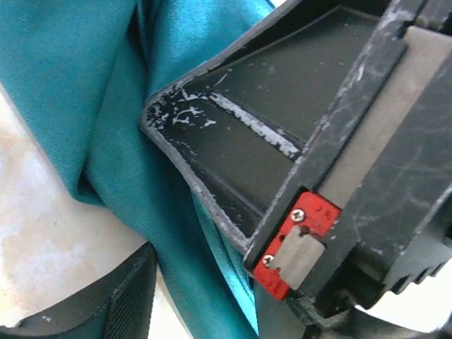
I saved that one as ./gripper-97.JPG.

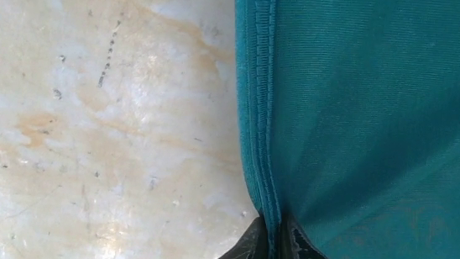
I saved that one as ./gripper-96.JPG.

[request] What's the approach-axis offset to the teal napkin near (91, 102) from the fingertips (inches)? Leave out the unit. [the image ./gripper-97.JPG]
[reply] 1.0
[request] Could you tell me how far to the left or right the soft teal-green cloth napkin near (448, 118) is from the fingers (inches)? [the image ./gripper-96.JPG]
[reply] 2.5 right
